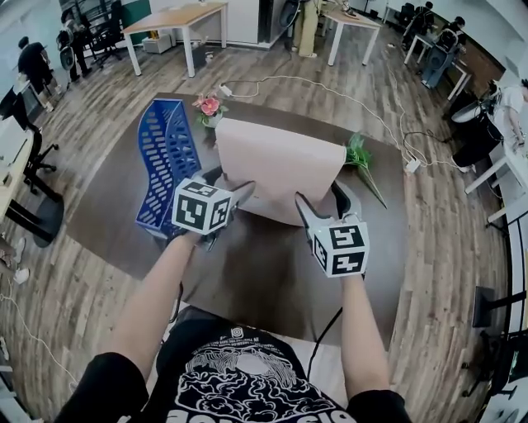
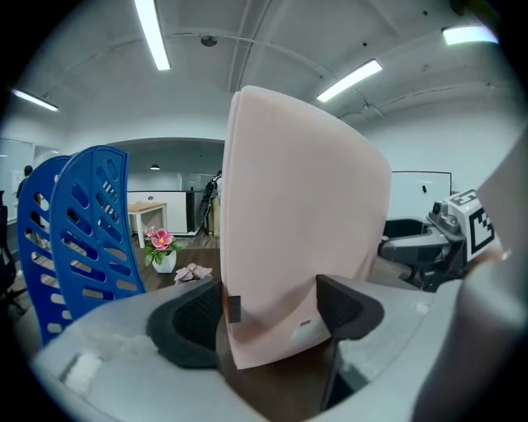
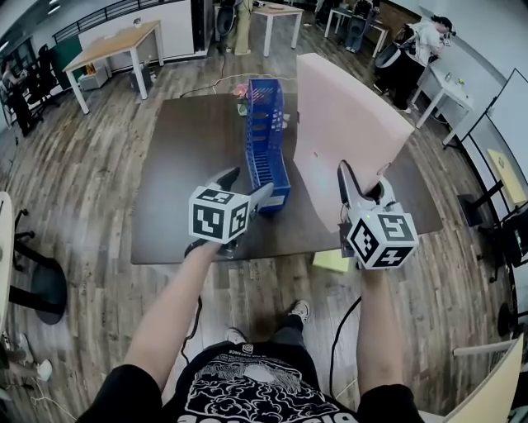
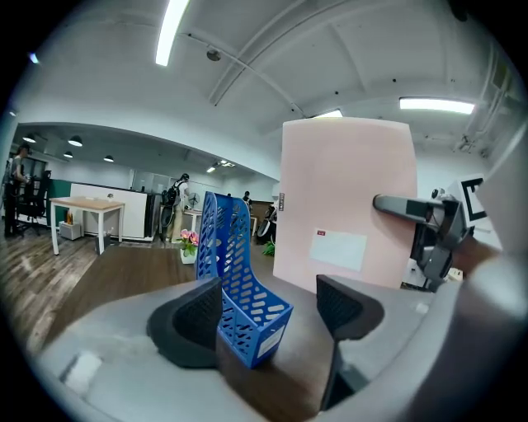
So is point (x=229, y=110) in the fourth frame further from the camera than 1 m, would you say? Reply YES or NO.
YES.
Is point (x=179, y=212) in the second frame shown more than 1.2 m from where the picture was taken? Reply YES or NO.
YES.
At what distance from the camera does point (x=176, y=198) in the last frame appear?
I'd estimate 2.17 m.
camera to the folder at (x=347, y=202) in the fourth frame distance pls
It's roughly 0.19 m from the lens.
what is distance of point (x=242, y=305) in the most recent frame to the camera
Point (x=242, y=305) in the most recent frame sits about 0.26 m away.
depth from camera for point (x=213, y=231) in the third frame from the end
Close to 2.71 m.
